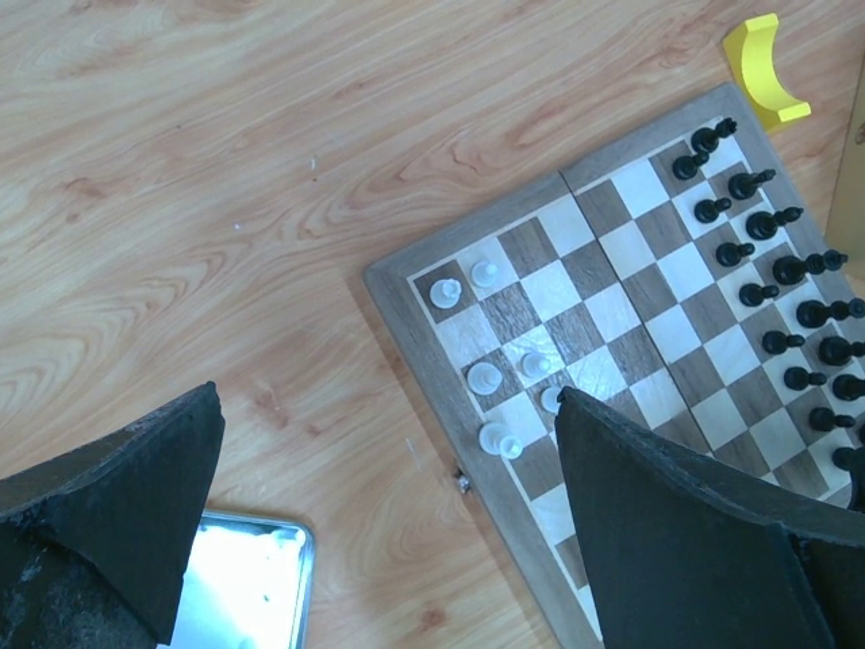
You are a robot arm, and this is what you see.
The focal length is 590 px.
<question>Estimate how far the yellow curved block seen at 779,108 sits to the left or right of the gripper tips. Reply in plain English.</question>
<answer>Measured left/right from the fingertips, the yellow curved block seen at 779,108 sits 10.4 in to the right.</answer>
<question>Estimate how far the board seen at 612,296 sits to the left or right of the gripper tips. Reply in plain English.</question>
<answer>Measured left/right from the fingertips, the board seen at 612,296 sits 5.5 in to the right.</answer>
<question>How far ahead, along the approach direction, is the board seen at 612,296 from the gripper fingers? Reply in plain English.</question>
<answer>Along where the gripper points, the separation between its tips and the board seen at 612,296 is 6.7 in.</answer>
